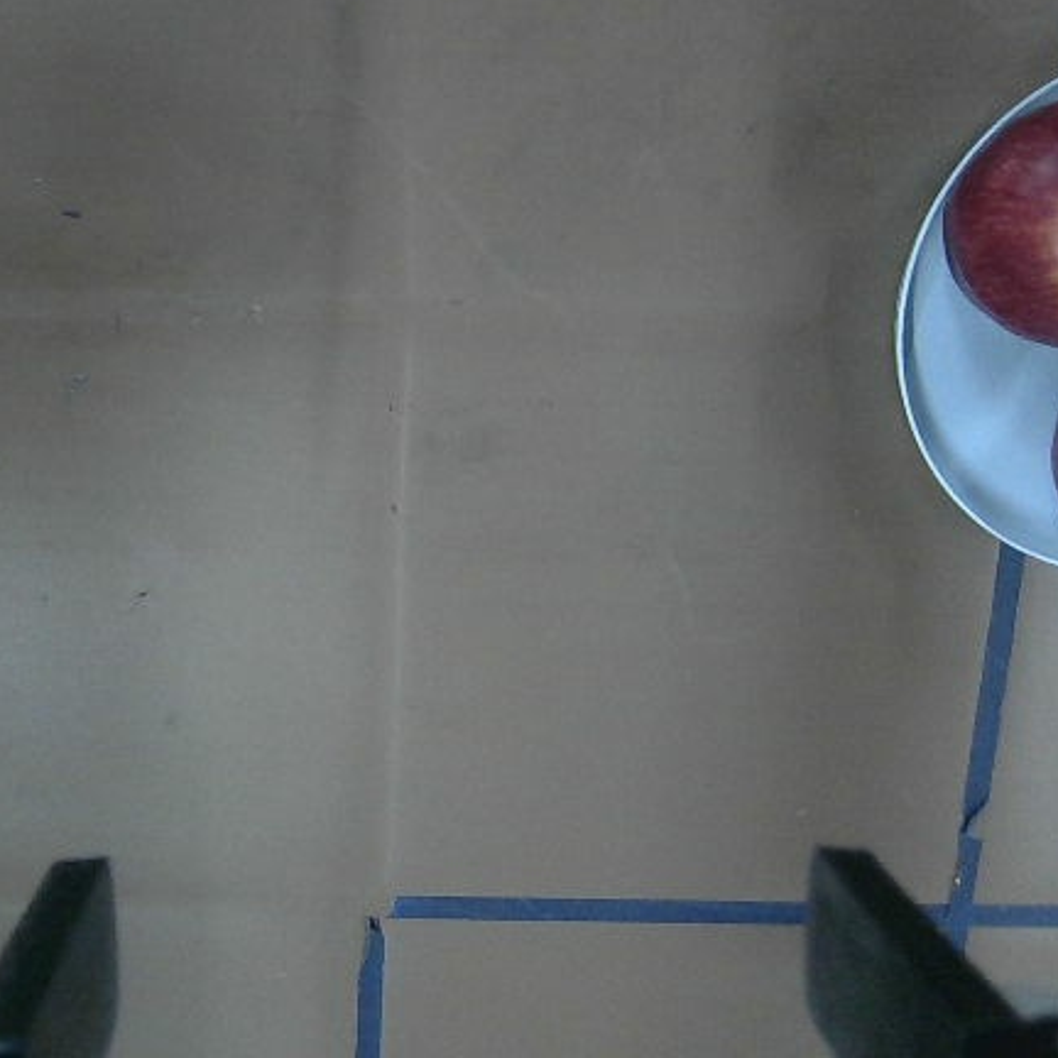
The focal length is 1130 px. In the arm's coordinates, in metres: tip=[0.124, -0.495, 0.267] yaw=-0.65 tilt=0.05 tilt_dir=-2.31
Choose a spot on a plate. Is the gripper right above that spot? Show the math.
Plate: pixel (983, 390)
Going straight down, the gripper lands at: (407, 527)
Error right in the picture ≈ 0.209 m
Error up in the picture ≈ 0.050 m
Picture right, in the arm's axes = (cos(yaw), sin(yaw)) = (cos(-0.65), sin(-0.65)) = (0.796, -0.605)
Picture up, in the arm's axes = (-sin(yaw), cos(yaw)) = (0.605, 0.796)
Move = error right * picture right + error up * picture up = 0.209 * (0.796, -0.605) + 0.050 * (0.605, 0.796) = (0.197, -0.087) m
Goal = tip + move = (0.124, -0.495) + (0.197, -0.087) = (0.321, -0.582) m
Distance to move = sqrt(0.197^2 + (-0.087)^2) = 0.215 m
Lined up (within 0.02 m)? 0.215 >= 0.02, so no
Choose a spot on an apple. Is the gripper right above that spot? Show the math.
Apple: pixel (1046, 211)
Going straight down, the gripper lands at: (407, 527)
Error right in the picture ≈ 0.190 m
Error up in the picture ≈ 0.108 m
Picture right, in the arm's axes = (cos(yaw), sin(yaw)) = (cos(-0.65), sin(-0.65)) = (0.796, -0.605)
Picture up, in the arm's axes = (-sin(yaw), cos(yaw)) = (0.605, 0.796)
Move = error right * picture right + error up * picture up = 0.190 * (0.796, -0.605) + 0.108 * (0.605, 0.796) = (0.217, -0.029) m
Goal = tip + move = (0.124, -0.495) + (0.217, -0.029) = (0.341, -0.524) m
Distance to move = sqrt(0.217^2 + (-0.029)^2) = 0.219 m
Lined up (within 0.02 m)? 0.219 >= 0.02, so no
